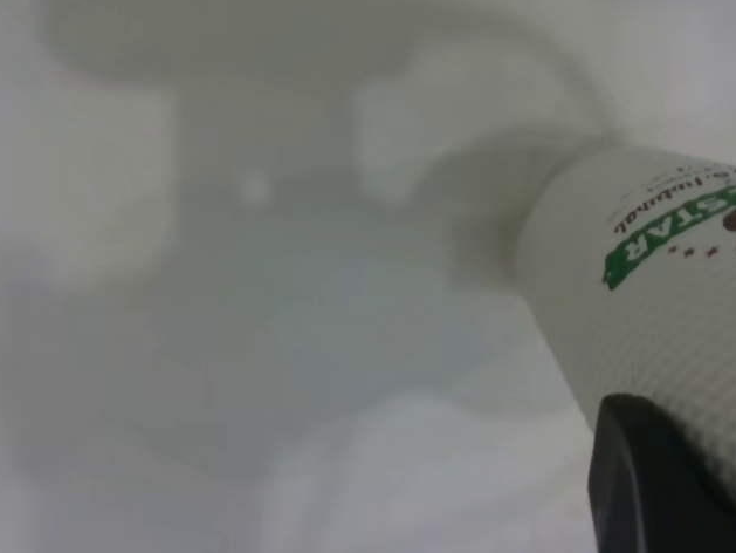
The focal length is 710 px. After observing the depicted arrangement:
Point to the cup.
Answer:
(647, 301)

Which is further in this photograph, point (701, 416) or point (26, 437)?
point (26, 437)

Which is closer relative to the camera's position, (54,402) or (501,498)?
(54,402)

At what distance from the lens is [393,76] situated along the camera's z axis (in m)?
0.20

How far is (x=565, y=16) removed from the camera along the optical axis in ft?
0.69

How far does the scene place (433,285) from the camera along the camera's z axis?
22.2cm

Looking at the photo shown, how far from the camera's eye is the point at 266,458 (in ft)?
0.73

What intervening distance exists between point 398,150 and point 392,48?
2.8 cm

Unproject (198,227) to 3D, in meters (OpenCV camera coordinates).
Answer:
(-0.048, -0.014, 0.203)

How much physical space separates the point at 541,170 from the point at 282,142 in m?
0.08

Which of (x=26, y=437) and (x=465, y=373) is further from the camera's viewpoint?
(x=465, y=373)

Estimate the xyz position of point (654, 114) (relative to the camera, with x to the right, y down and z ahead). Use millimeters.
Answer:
(88, -50, 222)

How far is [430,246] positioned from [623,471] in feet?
0.39

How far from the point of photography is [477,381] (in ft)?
0.77

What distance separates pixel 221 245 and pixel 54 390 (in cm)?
6.3

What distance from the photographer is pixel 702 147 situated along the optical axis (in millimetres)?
229

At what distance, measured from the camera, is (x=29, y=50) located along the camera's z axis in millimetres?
185

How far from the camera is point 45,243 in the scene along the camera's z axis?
0.20 meters
